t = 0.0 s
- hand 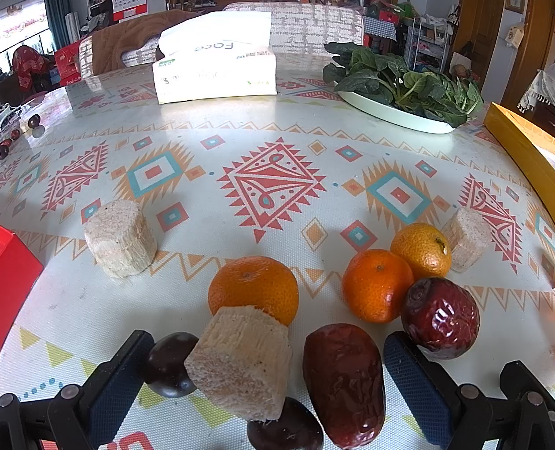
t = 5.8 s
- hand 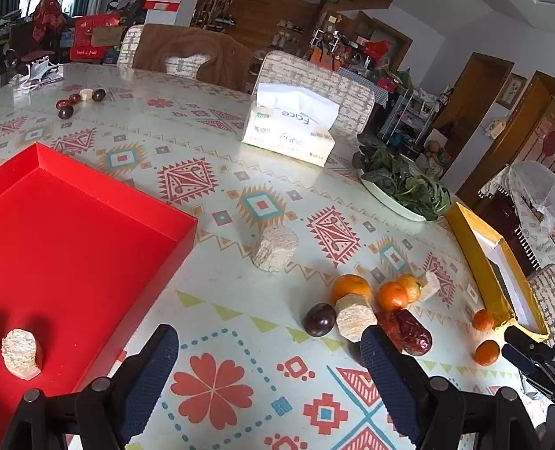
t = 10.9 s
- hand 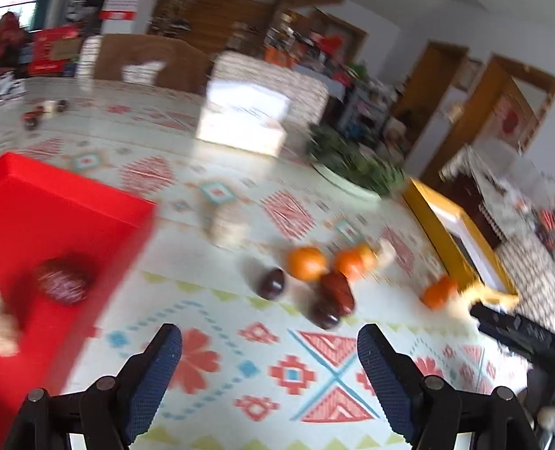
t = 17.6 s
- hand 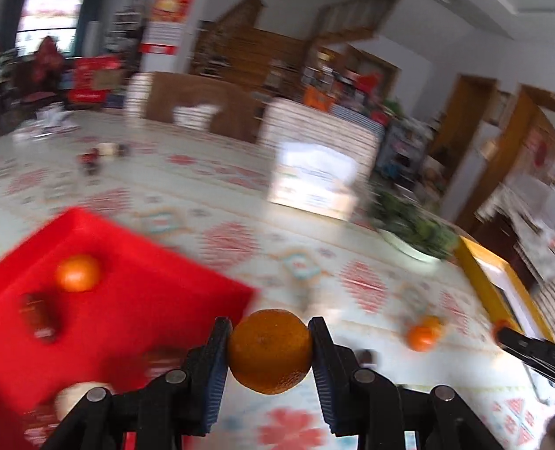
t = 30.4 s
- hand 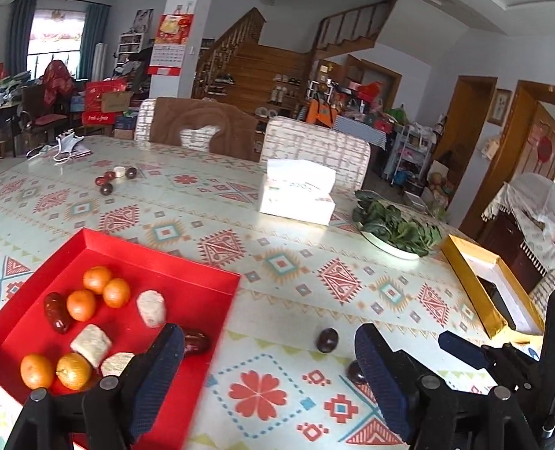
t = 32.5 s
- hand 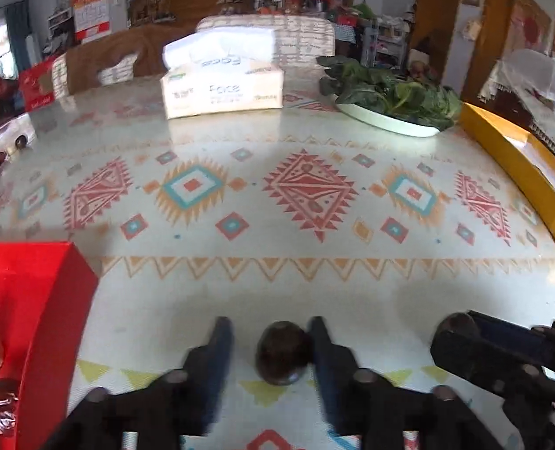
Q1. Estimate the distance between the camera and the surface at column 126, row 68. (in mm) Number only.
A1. 628

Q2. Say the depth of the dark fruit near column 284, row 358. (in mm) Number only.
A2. 99

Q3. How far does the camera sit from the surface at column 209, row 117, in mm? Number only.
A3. 302

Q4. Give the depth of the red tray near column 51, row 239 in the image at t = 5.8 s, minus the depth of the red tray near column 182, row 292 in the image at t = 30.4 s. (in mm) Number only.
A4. -127

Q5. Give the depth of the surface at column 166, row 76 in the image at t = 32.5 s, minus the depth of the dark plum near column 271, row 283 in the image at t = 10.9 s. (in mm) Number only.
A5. 39

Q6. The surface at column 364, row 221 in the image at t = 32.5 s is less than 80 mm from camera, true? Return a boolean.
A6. false

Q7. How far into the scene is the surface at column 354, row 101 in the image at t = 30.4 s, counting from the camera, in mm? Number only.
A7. 2980

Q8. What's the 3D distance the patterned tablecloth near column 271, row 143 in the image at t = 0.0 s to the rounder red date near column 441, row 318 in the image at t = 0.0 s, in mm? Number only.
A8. 185

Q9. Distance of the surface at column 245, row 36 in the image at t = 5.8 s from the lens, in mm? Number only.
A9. 3040

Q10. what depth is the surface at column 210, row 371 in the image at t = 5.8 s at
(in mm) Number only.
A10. 161

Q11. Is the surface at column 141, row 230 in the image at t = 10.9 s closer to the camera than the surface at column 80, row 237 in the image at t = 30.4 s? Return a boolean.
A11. true

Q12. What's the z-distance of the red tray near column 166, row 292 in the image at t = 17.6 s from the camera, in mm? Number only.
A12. 238

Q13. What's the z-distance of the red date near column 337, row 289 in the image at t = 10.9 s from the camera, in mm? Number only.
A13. 239

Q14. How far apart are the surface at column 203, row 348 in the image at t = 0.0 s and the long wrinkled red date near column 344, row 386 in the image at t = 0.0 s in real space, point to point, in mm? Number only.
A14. 48

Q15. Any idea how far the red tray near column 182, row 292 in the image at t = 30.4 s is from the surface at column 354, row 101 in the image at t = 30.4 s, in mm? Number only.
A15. 3296

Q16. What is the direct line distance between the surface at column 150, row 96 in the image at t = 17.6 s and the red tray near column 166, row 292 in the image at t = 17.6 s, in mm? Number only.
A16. 850

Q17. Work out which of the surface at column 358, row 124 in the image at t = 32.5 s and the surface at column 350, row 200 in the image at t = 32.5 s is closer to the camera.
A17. surface at column 350, row 200 in the image at t = 32.5 s

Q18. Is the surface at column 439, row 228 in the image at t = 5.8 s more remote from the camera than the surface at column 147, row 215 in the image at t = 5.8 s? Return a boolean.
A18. true

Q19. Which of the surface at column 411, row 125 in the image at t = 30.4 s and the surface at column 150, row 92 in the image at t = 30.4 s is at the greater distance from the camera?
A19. surface at column 411, row 125 in the image at t = 30.4 s

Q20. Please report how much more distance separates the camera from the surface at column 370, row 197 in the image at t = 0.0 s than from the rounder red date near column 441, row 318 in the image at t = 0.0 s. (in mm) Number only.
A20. 98

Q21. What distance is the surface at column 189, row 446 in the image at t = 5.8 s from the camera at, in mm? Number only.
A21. 117

